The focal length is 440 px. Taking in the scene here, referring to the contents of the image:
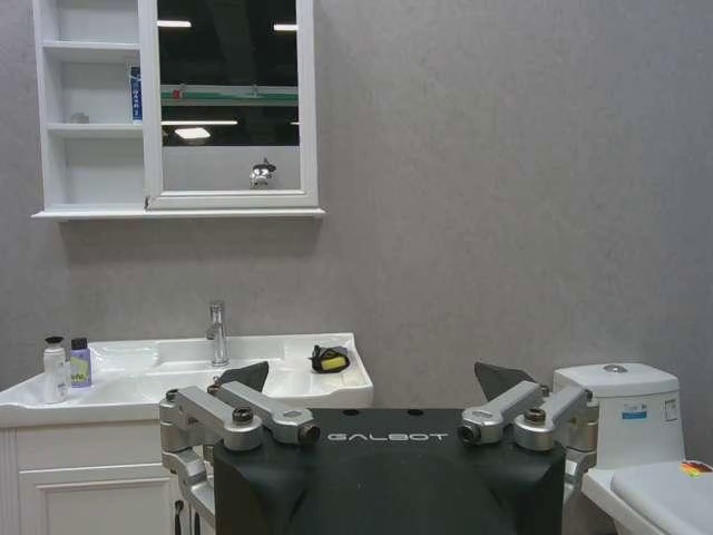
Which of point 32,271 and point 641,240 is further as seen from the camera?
point 641,240

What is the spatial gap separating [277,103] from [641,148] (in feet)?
3.865

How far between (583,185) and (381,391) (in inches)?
36.77

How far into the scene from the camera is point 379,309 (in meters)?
1.361

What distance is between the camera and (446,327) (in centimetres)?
138.5

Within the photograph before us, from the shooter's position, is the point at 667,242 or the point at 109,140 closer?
the point at 109,140

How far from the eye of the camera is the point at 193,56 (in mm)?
1179

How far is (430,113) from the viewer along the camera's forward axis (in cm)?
133.6

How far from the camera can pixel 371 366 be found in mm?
1370

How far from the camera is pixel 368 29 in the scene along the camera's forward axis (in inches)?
51.12

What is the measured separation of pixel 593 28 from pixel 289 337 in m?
1.370

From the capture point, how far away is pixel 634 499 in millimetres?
1090

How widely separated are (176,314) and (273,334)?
0.296m

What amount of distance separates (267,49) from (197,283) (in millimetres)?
701

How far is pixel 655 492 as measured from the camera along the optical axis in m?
1.102

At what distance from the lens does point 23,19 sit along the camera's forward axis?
3.953 feet

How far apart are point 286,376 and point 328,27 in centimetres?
103.0

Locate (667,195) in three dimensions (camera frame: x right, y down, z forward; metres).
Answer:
(1.057, -0.248, 1.425)

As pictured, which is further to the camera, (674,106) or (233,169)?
(674,106)

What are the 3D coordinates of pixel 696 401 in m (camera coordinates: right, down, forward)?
(1.194, 0.455, 1.474)

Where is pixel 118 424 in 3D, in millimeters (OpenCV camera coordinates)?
(-462, 308, 855)
